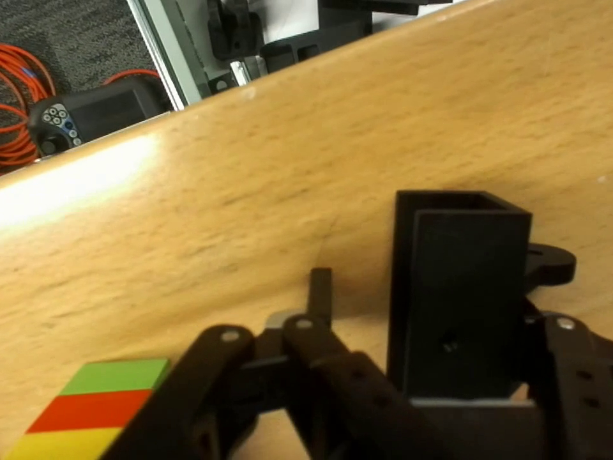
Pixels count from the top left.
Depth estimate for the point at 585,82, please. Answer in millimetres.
The point at 585,82 sits about 146 mm away.
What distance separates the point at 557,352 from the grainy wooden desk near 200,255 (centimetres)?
~11.1 cm
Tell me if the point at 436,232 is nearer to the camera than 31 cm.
Yes
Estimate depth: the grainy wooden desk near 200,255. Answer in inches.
Roughly 6.3 in from the viewpoint.
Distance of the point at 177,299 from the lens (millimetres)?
Approximately 166 mm.
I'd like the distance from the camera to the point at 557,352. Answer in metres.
0.106 m, roughly.
